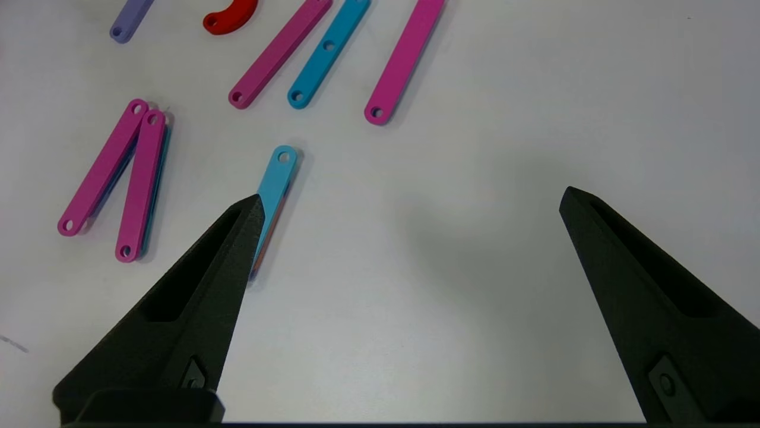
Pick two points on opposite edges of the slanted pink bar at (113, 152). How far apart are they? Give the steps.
True size ≈ 13.0 cm
Opposite edges: (64, 235), (144, 101)
Size in the image = √((144 − 64)² + (235 − 101)²) = 156 px
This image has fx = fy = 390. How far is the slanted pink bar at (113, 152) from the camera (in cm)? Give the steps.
Depth = focal length × true size / size in the image = 390 × 13.0 / 156 = 32.5 cm
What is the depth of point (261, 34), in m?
0.339
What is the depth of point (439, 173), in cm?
29.3
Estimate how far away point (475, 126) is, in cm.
29.6
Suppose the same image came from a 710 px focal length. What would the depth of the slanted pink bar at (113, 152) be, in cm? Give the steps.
Depth = focal length × true size / size in the image = 710 × 13.0 / 156 = 59.2 cm
